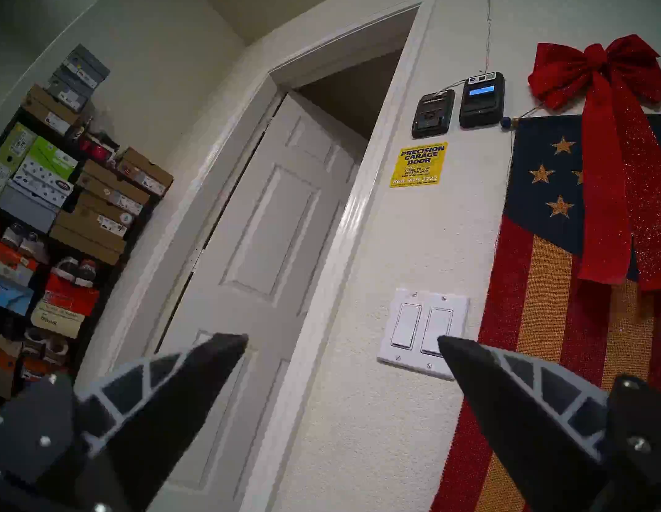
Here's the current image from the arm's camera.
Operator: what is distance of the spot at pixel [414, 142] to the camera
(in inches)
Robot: 23.7 in from the camera.
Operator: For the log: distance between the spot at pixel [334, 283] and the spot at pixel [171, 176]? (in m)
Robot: About 1.241 m.
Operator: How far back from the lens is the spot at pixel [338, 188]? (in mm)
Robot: Estimated at 1502 mm.
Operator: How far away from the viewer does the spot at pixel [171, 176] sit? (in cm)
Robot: Somewhere near 140.2 cm.
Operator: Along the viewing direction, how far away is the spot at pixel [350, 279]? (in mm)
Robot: Maybe 531 mm.
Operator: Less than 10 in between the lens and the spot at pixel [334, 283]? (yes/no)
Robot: No
